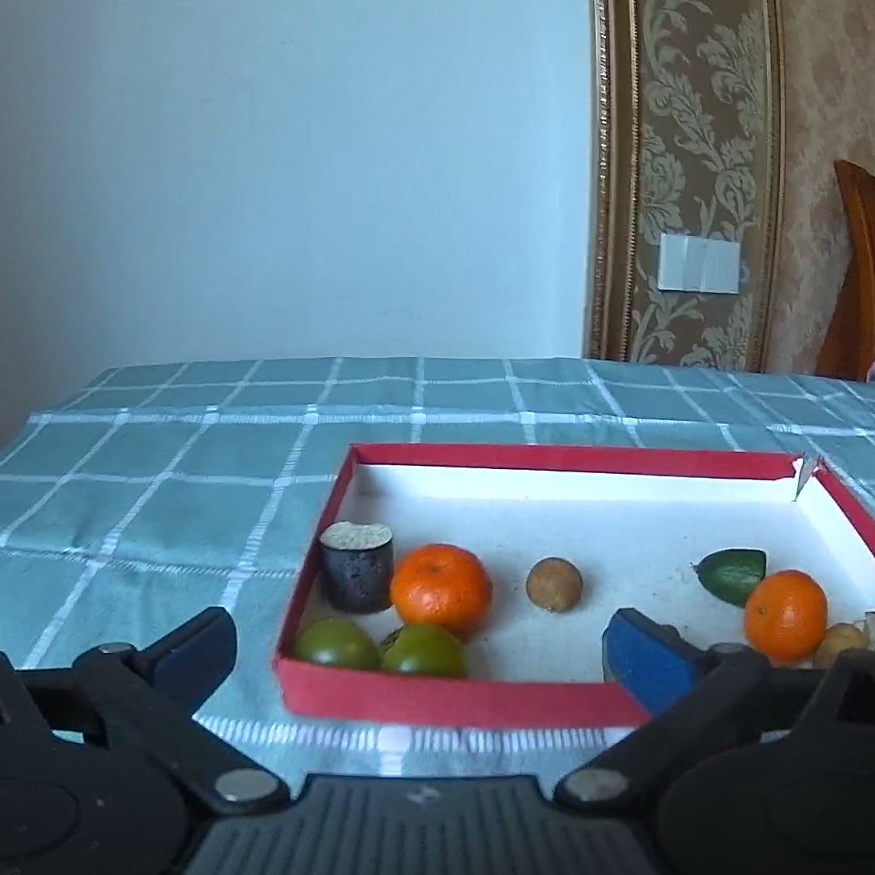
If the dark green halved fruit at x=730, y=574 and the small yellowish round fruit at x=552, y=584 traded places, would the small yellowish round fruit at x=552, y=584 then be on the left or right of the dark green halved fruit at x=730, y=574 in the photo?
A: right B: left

A

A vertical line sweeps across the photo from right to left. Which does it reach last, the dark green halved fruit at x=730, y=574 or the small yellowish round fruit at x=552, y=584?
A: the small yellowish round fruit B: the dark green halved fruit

A

